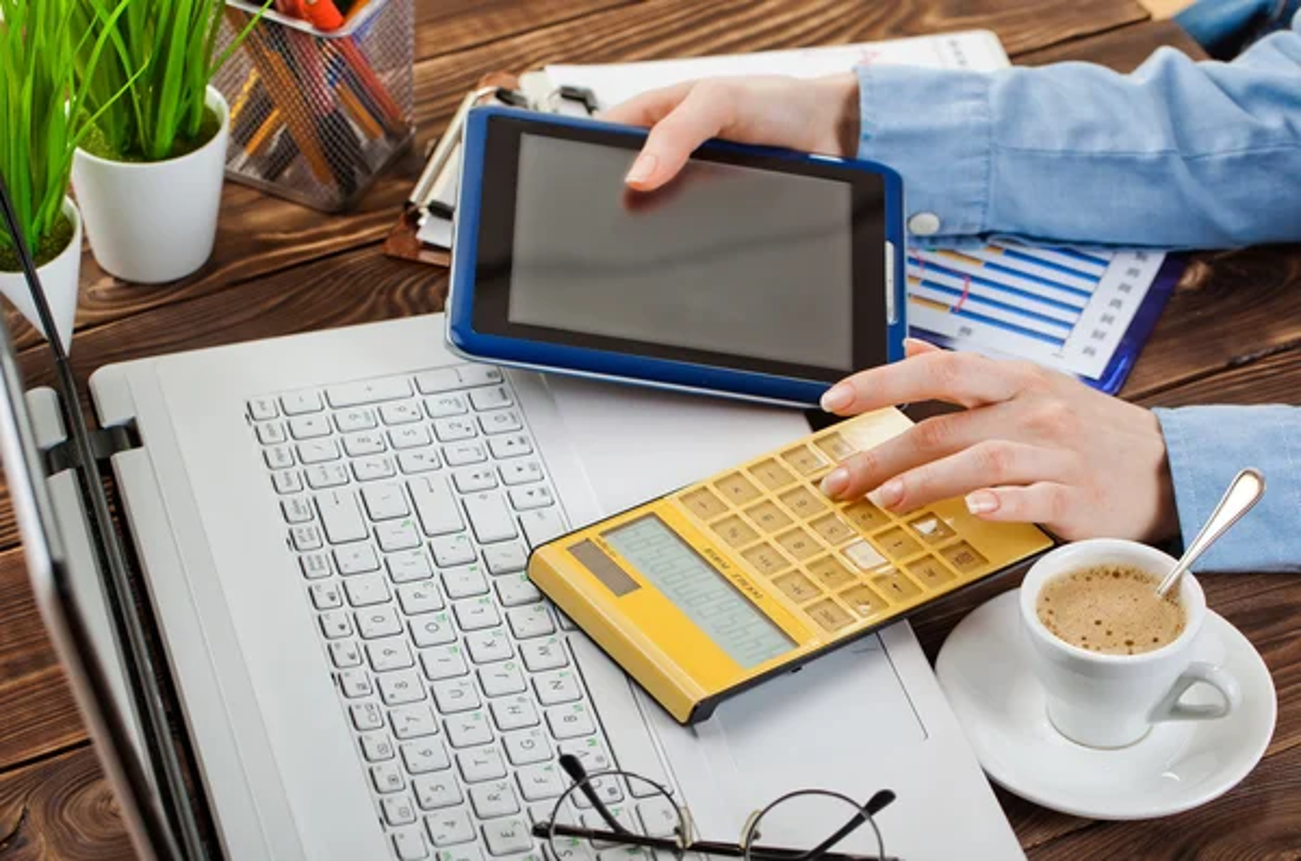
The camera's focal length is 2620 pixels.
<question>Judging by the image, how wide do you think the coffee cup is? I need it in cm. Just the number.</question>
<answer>7.5</answer>
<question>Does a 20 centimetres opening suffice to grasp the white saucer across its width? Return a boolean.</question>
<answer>true</answer>
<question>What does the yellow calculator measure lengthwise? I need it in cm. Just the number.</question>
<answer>18.9</answer>
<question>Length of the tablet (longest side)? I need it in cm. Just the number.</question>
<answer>19.3</answer>
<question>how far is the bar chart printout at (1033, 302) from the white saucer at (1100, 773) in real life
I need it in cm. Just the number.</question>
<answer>27.2</answer>
